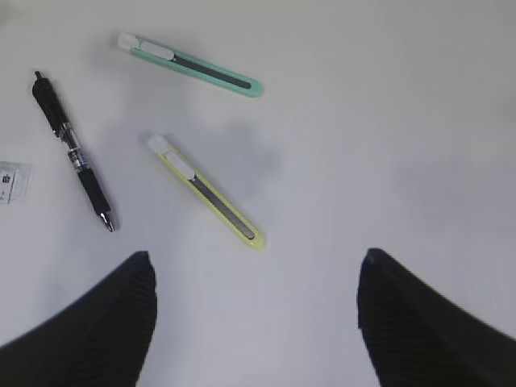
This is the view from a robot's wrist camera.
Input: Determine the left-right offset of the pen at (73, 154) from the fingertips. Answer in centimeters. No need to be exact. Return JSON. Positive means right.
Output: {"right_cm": -14}
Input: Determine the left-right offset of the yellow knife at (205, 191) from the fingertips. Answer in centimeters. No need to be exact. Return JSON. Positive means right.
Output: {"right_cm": -4}
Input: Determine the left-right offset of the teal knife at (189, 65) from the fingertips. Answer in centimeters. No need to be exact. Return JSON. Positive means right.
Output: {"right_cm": -5}
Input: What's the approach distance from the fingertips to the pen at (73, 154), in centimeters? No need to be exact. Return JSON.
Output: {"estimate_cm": 20}
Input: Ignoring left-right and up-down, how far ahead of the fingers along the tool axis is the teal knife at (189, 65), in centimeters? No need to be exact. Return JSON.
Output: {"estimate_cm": 26}
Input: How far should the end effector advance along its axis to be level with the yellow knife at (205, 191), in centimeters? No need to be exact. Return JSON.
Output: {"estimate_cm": 20}
